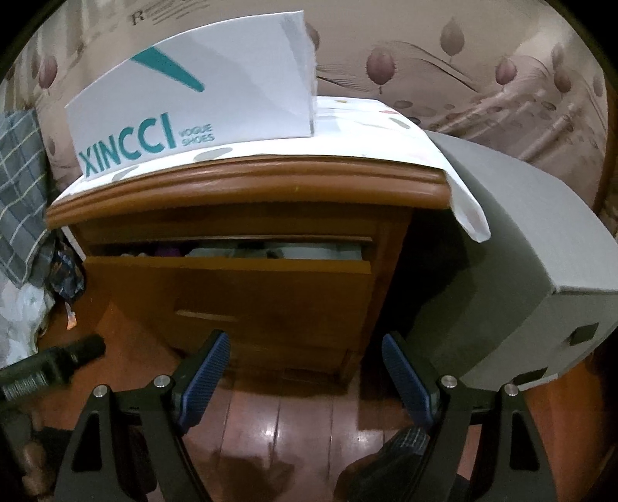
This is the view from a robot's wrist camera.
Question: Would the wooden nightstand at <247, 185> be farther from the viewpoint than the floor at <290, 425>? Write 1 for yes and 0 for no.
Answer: 0

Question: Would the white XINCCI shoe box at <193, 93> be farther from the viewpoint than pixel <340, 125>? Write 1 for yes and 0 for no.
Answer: 0

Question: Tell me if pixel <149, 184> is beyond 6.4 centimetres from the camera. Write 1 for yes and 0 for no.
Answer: 1

